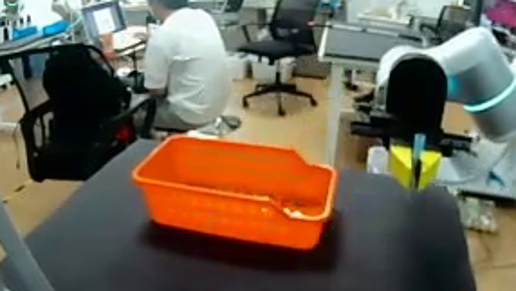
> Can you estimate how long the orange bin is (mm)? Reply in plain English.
Somewhere around 322 mm.
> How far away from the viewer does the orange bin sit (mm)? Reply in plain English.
Looks like 654 mm.
